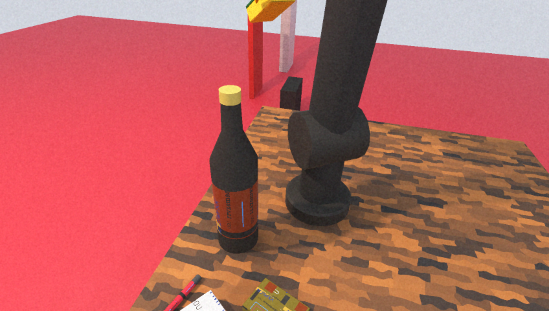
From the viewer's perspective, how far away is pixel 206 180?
1.70 metres

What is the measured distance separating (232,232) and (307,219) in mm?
163

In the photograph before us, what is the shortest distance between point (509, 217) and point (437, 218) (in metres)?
0.16

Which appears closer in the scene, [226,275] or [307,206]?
[226,275]

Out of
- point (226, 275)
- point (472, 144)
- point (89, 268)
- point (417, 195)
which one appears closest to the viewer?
point (226, 275)

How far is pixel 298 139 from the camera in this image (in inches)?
21.71

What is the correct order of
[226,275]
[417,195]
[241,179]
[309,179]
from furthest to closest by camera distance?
[417,195] → [309,179] → [226,275] → [241,179]

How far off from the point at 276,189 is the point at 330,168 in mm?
177

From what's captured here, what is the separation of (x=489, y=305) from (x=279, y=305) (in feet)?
1.14

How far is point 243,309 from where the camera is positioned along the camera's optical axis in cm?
42.2

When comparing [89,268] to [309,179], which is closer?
[309,179]

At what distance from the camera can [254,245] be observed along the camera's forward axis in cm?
56.8

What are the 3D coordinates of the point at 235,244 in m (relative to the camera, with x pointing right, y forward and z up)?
(-0.069, 0.540, -0.158)

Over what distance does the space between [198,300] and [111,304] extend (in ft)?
2.89

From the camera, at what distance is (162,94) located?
261.9 cm

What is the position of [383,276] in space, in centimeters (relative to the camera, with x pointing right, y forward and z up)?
(18.8, 52.4, -20.9)

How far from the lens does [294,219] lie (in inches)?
24.71

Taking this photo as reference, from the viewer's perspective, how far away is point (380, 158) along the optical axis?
816 millimetres

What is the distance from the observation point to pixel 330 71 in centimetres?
45.3

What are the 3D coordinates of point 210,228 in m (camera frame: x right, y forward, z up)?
(-0.127, 0.601, -0.144)

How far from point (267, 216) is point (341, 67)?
1.105ft

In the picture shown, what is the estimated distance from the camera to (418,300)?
492 millimetres

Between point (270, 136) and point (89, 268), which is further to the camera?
point (89, 268)
